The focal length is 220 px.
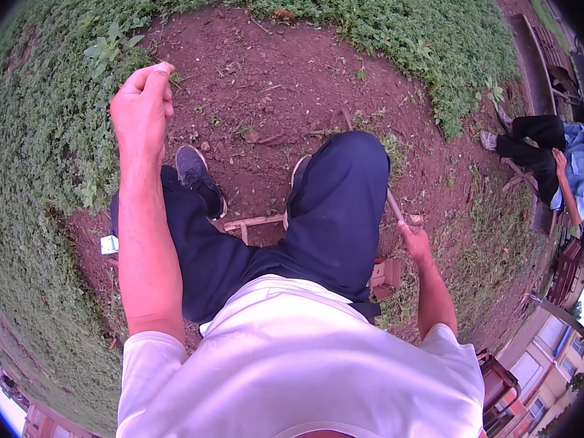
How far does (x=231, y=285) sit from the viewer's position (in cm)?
40.5

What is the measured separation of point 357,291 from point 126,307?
415 millimetres

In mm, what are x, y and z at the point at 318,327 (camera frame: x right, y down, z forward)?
(42, 167, 315)

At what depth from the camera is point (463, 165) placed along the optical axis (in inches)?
37.37

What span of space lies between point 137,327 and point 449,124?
123.7cm

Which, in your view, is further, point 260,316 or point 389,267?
point 389,267

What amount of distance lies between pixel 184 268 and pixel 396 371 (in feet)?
1.069

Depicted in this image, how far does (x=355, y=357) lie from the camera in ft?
0.772

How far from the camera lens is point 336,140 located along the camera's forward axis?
0.321 meters

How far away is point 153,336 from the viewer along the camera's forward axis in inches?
8.35

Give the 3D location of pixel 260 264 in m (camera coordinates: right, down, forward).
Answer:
(-0.059, 0.088, 0.419)

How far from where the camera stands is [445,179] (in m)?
0.931

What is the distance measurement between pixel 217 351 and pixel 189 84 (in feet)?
2.575

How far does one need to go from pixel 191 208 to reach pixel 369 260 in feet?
1.072

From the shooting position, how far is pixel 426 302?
0.415m

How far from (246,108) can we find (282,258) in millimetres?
500

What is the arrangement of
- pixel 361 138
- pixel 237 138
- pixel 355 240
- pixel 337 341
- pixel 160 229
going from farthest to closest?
pixel 237 138 → pixel 355 240 → pixel 361 138 → pixel 337 341 → pixel 160 229

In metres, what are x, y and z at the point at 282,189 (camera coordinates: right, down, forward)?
(-0.031, -0.103, 0.769)

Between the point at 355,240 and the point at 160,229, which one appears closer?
the point at 160,229

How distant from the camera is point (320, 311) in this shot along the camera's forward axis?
332 millimetres

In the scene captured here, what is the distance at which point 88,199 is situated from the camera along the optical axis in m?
0.505

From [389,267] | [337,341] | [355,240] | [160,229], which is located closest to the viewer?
[160,229]

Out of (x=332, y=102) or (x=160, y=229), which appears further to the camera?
(x=332, y=102)
